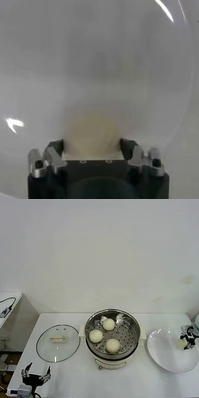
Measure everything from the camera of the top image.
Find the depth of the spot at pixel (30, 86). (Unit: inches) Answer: It's about 8.0in away.
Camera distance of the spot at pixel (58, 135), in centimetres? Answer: 22.9cm.
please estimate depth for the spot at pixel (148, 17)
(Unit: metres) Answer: It's 0.218m away.
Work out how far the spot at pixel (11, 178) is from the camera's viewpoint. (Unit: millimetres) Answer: About 209mm from the camera.
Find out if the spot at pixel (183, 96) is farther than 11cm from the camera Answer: yes
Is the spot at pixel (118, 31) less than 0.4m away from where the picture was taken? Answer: yes
